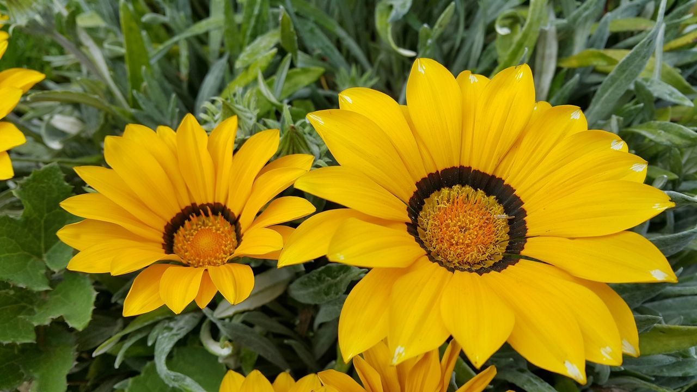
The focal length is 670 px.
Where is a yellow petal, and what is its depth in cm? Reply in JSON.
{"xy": [604, 257], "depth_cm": 15.2}
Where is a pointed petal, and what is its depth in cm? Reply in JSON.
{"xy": [435, 110], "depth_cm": 17.2}
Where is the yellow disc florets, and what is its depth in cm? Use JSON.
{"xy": [463, 228], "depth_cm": 18.5}
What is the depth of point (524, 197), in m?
0.180
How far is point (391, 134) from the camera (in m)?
0.170
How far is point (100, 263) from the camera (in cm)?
17.1
